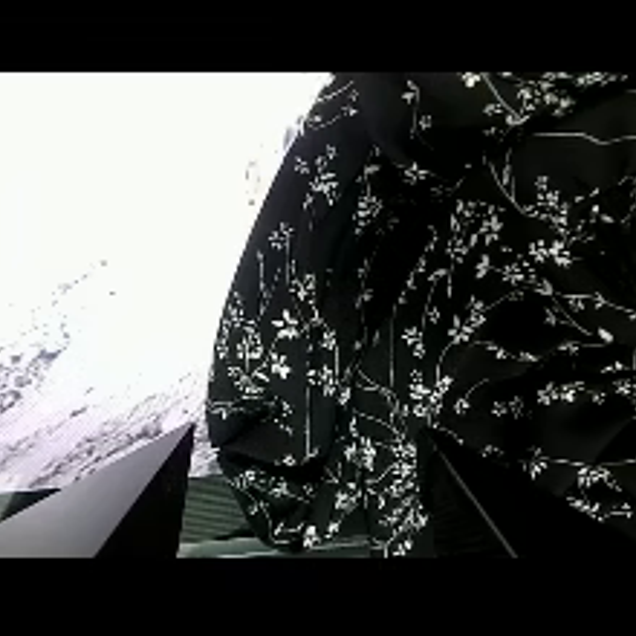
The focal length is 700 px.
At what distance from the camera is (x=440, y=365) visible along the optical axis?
0.774 ft

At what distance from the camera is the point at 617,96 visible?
20.3 centimetres

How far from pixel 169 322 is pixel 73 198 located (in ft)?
0.182

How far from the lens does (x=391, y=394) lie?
0.799ft

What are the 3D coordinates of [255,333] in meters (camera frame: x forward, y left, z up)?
(0.233, 0.021, -0.005)

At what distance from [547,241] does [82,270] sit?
5.98 inches

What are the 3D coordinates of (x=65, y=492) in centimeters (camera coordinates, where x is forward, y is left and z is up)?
(11.9, 4.4, -3.1)

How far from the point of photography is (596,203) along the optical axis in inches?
8.41

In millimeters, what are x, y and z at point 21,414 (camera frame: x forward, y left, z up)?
(257, 111, -36)

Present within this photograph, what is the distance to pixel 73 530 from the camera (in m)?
0.104

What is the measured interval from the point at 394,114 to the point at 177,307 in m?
0.101

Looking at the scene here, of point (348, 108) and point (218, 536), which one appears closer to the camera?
point (348, 108)

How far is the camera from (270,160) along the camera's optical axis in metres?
0.226

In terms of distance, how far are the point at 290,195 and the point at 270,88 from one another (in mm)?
33

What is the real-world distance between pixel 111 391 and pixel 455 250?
136 millimetres

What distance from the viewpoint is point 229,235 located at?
0.237 metres

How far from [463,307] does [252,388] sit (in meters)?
0.077

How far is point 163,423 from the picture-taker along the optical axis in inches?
10.71

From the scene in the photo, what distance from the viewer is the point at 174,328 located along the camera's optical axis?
0.252m
